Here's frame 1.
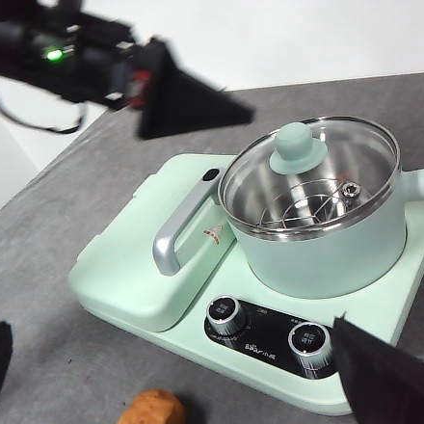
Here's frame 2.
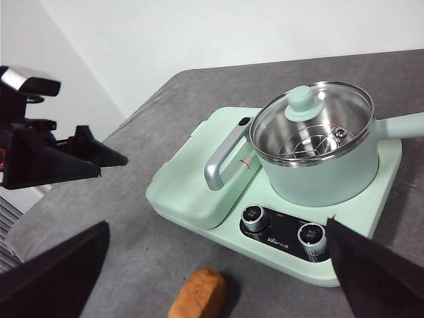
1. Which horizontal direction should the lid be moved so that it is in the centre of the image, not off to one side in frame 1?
left
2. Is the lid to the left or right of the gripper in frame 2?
right
